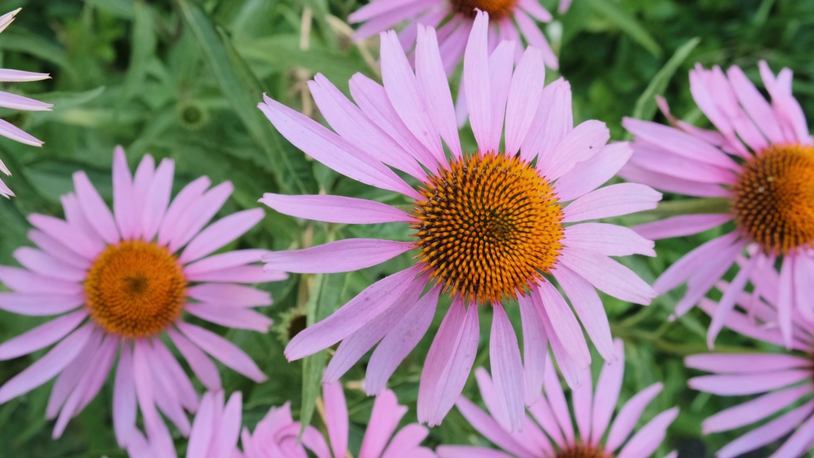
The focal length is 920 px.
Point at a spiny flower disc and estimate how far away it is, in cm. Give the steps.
Location: (488, 228)
Endpoints: (442, 286), (535, 168)
Size in pixels = sqrt((535 - 442)^2 + (286 - 168)^2) = 150 px
Physical size ≈ 3.5 cm
Depth = focal length * physical size / size in pixels = 920 * 3.5 / 150 = 21.5 cm
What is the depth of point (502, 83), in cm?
21.8
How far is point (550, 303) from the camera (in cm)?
21.4
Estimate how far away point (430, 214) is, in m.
0.215
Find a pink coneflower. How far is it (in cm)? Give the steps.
Location: (465, 222)
Endpoints: (360, 75), (572, 385)
Size in pixels = sqrt((572 - 360)^2 + (385 - 75)^2) = 376 px
Physical size ≈ 8.7 cm
Depth = focal length * physical size / size in pixels = 920 * 8.7 / 376 = 21.3 cm
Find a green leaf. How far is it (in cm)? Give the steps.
Location: (662, 81)
Endpoints: (636, 117), (696, 37)
Size in pixels = sqrt((696 - 636)^2 + (117 - 37)^2) = 100 px
Physical size ≈ 3.0 cm
Depth = focal length * physical size / size in pixels = 920 * 3.0 / 100 = 27.6 cm
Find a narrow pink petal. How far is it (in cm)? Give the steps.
Location: (332, 149)
Endpoints: (257, 105), (418, 198)
Size in pixels = sqrt((418 - 257)^2 + (198 - 105)^2) = 186 px
Physical size ≈ 4.1 cm
Depth = focal length * physical size / size in pixels = 920 * 4.1 / 186 = 20.3 cm
